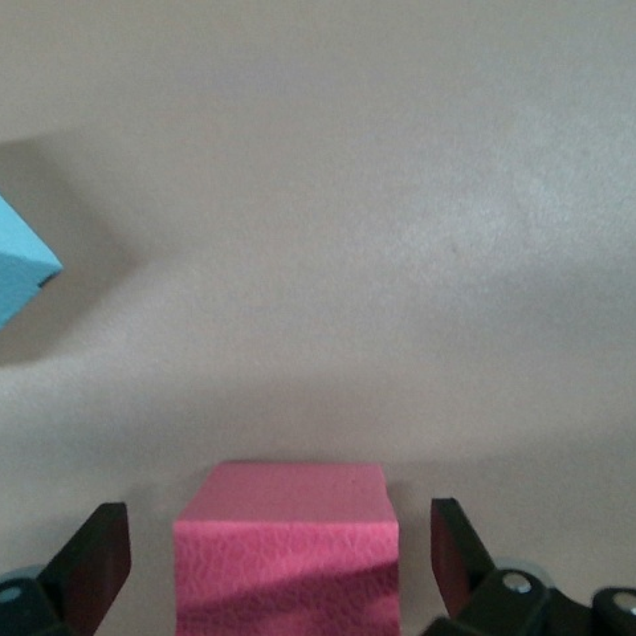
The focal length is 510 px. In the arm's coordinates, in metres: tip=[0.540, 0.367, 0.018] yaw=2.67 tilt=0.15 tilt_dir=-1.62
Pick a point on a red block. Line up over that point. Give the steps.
Red block: pixel (286, 550)
Going straight down, the gripper lands at: (282, 506)
Error right in the picture ≈ 0.005 m
Error up in the picture ≈ 0.003 m
Picture right, in the arm's axes = (cos(yaw), sin(yaw)) = (cos(2.67), sin(2.67)) = (-0.891, 0.454)
Picture up, in the arm's axes = (-sin(yaw), cos(yaw)) = (-0.454, -0.891)
Move = error right × picture right + error up × picture up = 0.005 × (-0.891, 0.454) + 0.003 × (-0.454, -0.891) = (-0.006, 0.000) m
Target = tip + move = (0.540, 0.367) + (-0.006, 0.000) = (0.534, 0.367) m
Distance to move = √((-0.006)² + 0.000²) = 0.006 m
Lined up before moving (within 0.02 m)? 0.006 < 0.02, so yes
